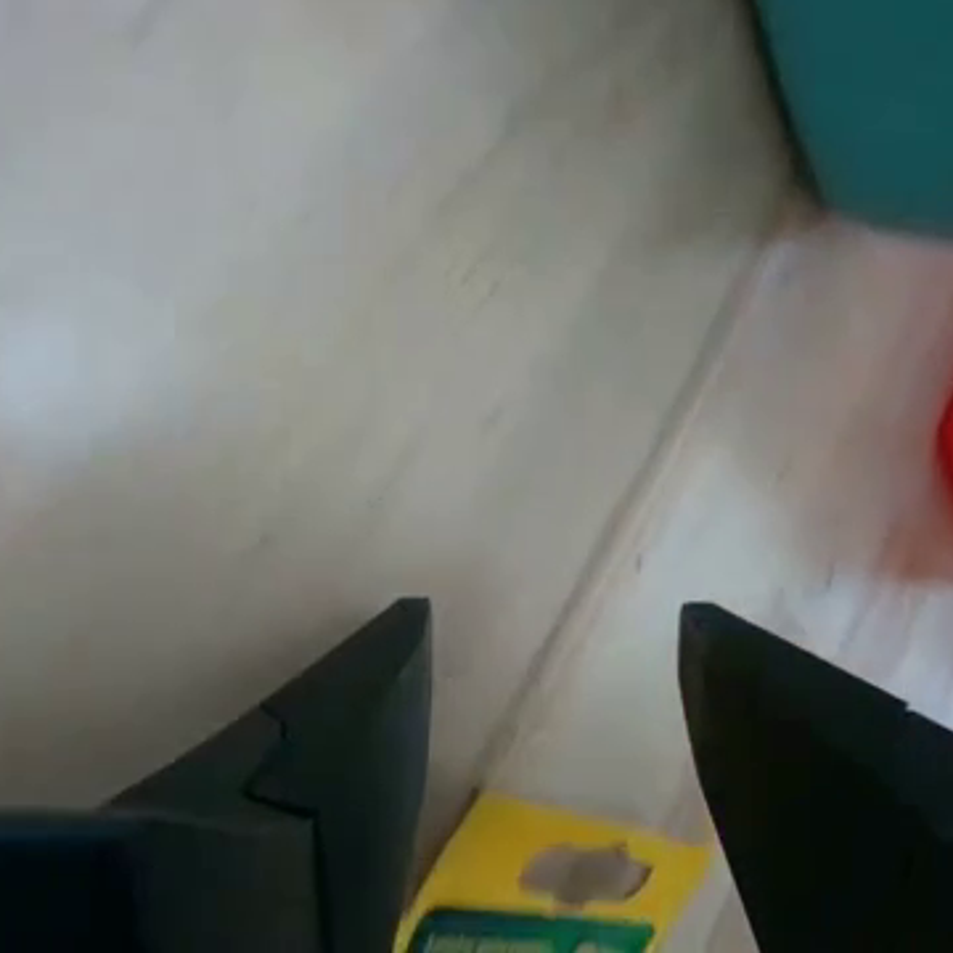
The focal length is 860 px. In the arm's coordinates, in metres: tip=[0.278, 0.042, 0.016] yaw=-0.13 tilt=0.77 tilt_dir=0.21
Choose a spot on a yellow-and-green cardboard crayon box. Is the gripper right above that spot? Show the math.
Yellow-and-green cardboard crayon box: at (557, 882)
Spot straight below the gripper: (475, 611)
Gap right in the picture ≈ 0.022 m
Gap up in the picture ≈ -0.052 m
Picture right, in the arm's axes = (cos(yaw), sin(yaw)) = (cos(-0.13), sin(-0.13)) = (0.992, -0.130)
Picture up, in the arm's axes = (-sin(yaw), cos(yaw)) = (0.130, 0.992)
Move = gap right × picture right + gap up × picture up = 0.022 × (0.992, -0.130) + (-0.052) × (0.130, 0.992) = (0.015, -0.054) m
Goal = tip + move = (0.278, 0.042) + (0.015, -0.054) = (0.293, -0.012) m
Distance to move = √(0.015² + (-0.054)²) = 0.056 m
Lined up (within 0.02 m)? 0.056 ≥ 0.02, so no
